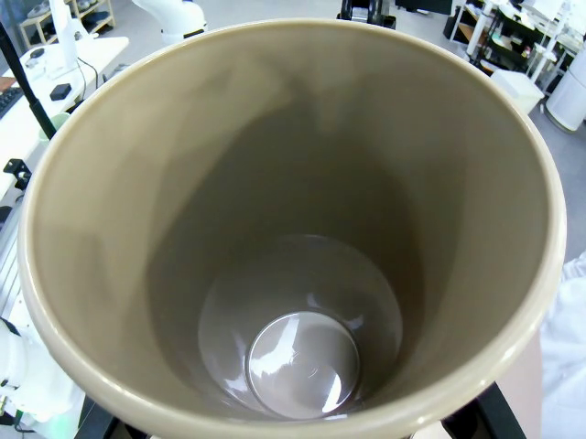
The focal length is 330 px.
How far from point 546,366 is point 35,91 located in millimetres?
1452

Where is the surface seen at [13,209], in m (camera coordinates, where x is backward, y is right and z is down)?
(-0.613, -0.711, -0.043)

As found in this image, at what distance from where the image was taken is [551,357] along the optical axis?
15.11 inches

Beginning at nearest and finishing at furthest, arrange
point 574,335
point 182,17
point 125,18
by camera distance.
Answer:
point 574,335
point 182,17
point 125,18

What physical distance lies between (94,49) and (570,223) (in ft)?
8.820

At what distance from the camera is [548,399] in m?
0.347

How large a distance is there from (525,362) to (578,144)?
9.731 feet

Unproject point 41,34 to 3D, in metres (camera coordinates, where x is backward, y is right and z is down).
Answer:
(-1.752, -2.055, -1.553)

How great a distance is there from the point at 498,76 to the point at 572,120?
0.956 meters

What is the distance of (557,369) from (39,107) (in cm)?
96.7

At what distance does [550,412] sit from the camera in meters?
0.332

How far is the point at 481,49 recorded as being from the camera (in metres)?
2.334

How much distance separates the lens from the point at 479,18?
2149 mm

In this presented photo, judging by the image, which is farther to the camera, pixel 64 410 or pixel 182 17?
pixel 182 17

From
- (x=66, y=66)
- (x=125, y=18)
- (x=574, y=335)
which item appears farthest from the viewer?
(x=125, y=18)

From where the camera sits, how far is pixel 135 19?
269.0 cm

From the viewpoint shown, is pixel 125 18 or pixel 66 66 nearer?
pixel 66 66

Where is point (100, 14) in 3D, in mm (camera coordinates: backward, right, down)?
(-2442, -1998, -2164)

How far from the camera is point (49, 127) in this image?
47.9cm

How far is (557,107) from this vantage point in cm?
216.7

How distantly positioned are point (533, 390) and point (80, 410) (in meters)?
0.714

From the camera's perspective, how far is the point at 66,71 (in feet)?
2.653

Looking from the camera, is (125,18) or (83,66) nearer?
(83,66)
